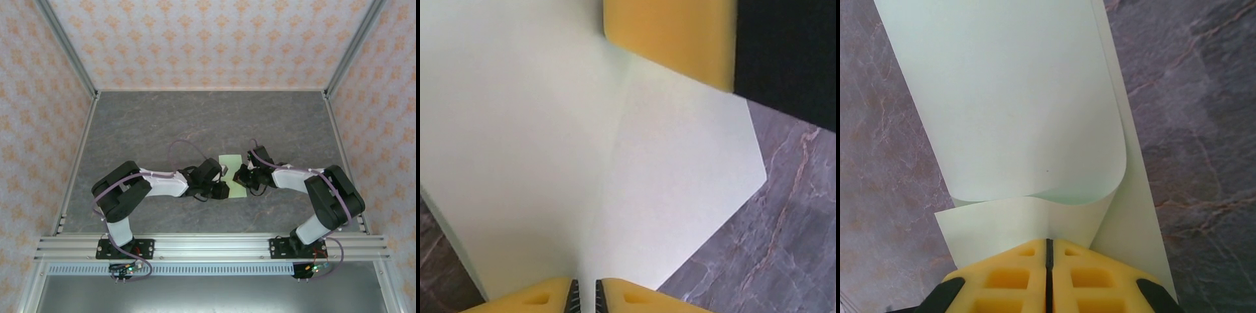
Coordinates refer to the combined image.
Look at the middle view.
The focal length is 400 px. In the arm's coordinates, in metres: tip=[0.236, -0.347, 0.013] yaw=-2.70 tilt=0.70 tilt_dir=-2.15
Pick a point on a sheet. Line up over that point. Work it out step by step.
Sheet: pixel (515, 108)
Going straight down, the gripper lands at: (578, 291)
Error right in the image ≈ -0.014 m
Error up in the image ≈ 0.044 m
Image right, in the arm's axes = (cos(yaw), sin(yaw)) = (cos(-2.70), sin(-2.70)) = (-0.904, -0.427)
Image up, in the arm's axes = (-sin(yaw), cos(yaw)) = (0.427, -0.904)
Move = error right × image right + error up × image up = -0.014 × (-0.904, -0.427) + 0.044 × (0.427, -0.904) = (0.031, -0.034) m
Target = tip + move = (0.236, -0.347) + (0.031, -0.034) = (0.267, -0.381) m
Distance to move = √(0.031² + (-0.034)²) = 0.046 m
Lined up before the move (within 0.02 m)? 0.046 ≥ 0.02, so no
